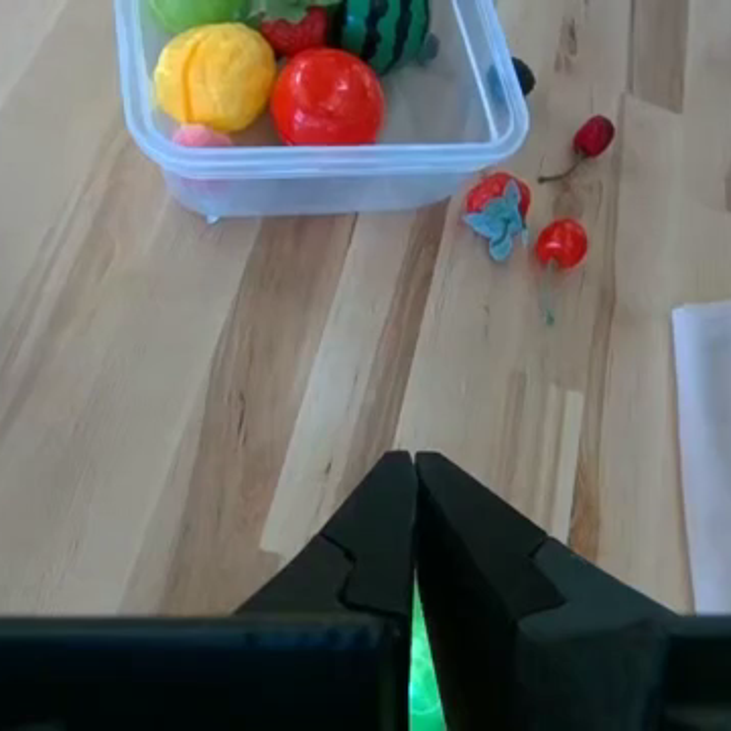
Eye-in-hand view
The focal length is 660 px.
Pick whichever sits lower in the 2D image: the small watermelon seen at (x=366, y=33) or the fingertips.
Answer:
the fingertips
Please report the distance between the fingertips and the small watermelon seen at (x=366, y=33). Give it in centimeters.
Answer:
29.1 centimeters
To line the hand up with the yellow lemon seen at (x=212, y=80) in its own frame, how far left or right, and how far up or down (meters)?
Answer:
left: 0.083 meters and up: 0.079 meters
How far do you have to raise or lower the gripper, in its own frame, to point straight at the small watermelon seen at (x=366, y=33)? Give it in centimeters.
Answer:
up: 10.3 centimeters
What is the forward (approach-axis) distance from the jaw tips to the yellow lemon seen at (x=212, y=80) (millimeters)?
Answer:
238 millimeters
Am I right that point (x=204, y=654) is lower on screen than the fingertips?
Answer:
yes
